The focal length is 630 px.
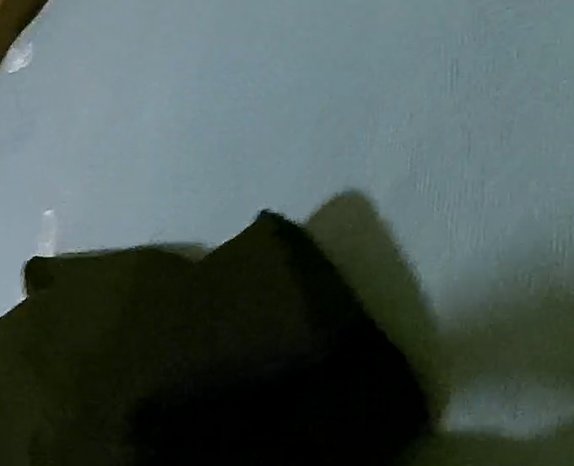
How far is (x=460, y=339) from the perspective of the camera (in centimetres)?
13.5

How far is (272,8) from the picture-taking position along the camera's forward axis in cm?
22.5

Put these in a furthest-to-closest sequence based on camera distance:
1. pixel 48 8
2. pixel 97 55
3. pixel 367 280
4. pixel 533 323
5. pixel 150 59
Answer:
pixel 48 8
pixel 97 55
pixel 150 59
pixel 367 280
pixel 533 323

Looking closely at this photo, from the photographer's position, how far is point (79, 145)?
404mm

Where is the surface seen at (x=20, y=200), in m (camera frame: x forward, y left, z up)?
(0.543, 0.244, 0.033)

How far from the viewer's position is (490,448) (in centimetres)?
12.2

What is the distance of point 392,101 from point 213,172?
0.096 meters

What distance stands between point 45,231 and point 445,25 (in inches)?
14.75

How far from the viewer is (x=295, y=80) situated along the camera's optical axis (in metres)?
0.207

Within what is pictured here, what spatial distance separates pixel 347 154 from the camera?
0.179m

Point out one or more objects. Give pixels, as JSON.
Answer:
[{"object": "garment", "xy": [192, 361]}]

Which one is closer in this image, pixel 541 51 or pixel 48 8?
pixel 541 51

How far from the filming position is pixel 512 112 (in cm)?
13.4

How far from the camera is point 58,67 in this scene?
48.9cm

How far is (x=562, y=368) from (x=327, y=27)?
12.9 centimetres

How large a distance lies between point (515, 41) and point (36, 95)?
1.642ft

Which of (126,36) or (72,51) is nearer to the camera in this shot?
(126,36)

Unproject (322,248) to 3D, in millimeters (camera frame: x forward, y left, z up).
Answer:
(175, -10, -4)
